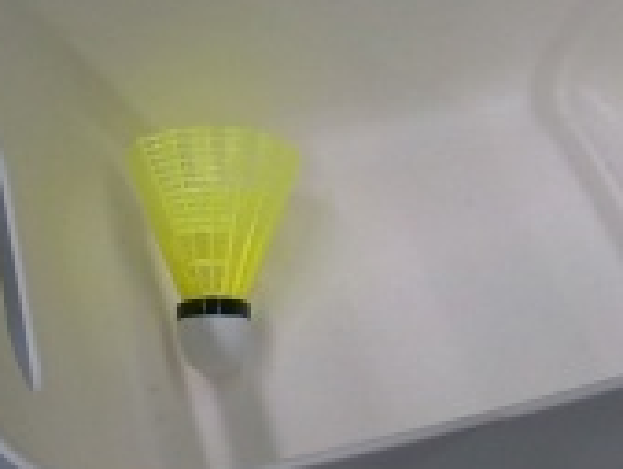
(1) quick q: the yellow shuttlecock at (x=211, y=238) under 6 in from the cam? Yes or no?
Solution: No
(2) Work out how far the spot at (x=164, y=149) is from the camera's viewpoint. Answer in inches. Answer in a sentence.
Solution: The estimated depth of the spot at (x=164, y=149) from the camera is 10.8 in.
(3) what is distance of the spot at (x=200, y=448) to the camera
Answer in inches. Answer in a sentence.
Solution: In this image, the depth of the spot at (x=200, y=448) is roughly 10.8 in.
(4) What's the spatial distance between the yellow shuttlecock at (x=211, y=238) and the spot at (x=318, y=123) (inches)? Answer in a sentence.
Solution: A straight line from the yellow shuttlecock at (x=211, y=238) to the spot at (x=318, y=123) would be 3.3 in long.
